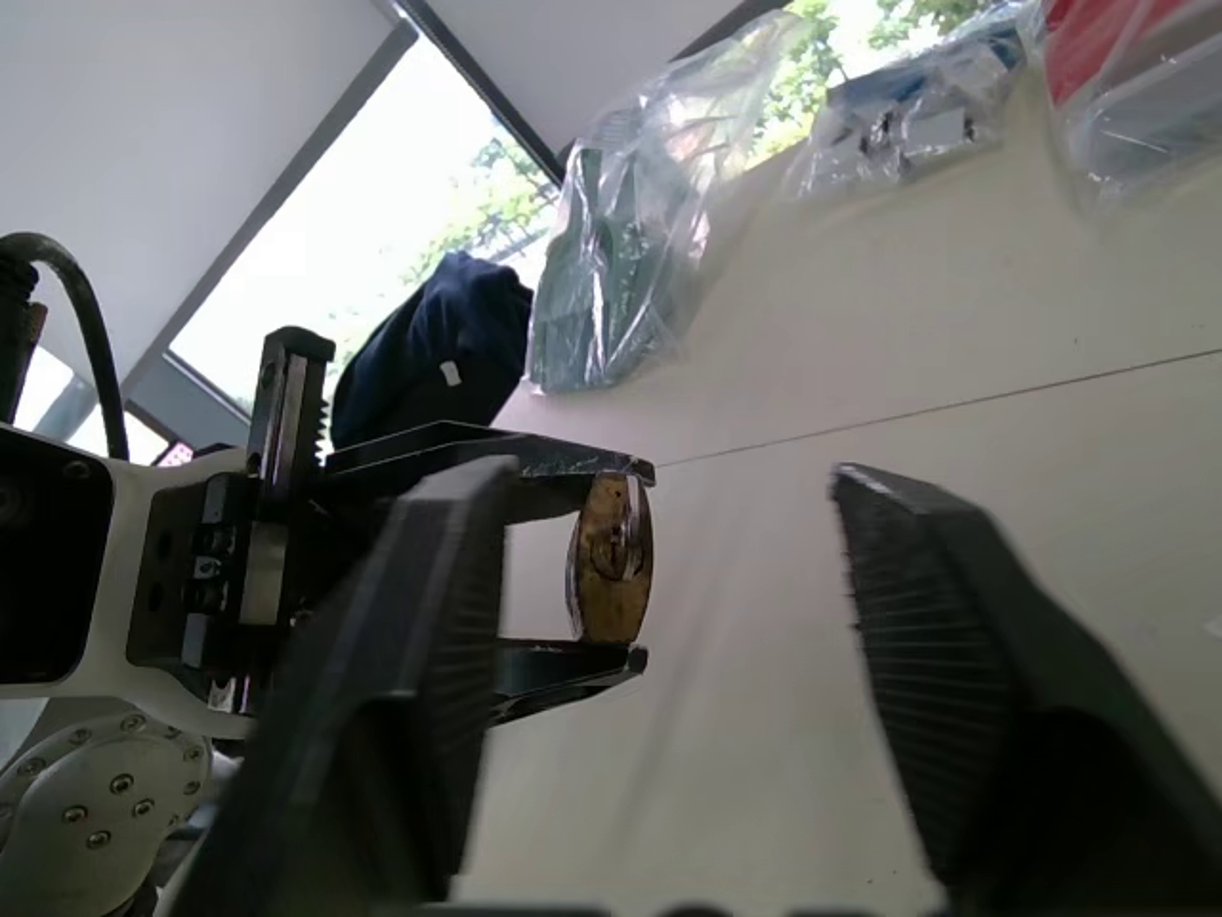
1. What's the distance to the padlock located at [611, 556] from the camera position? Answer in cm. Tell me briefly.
The padlock located at [611, 556] has a depth from the camera of 12.7 cm.
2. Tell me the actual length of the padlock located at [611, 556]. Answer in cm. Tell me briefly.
Lengthwise, the padlock located at [611, 556] comes in at around 2.9 cm.
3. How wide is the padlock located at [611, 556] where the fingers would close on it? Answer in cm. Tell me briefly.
The breadth of the padlock located at [611, 556] is about 1.4 cm.
